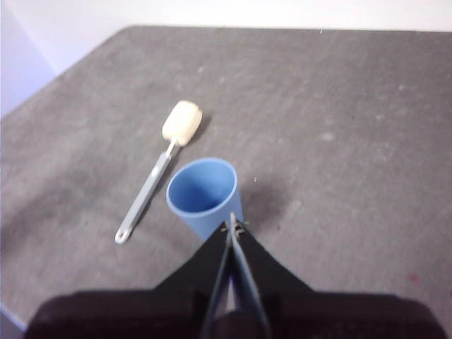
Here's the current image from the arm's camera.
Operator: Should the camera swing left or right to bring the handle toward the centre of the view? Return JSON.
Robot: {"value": "left"}
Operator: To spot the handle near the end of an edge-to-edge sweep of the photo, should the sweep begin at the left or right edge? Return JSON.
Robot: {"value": "right"}
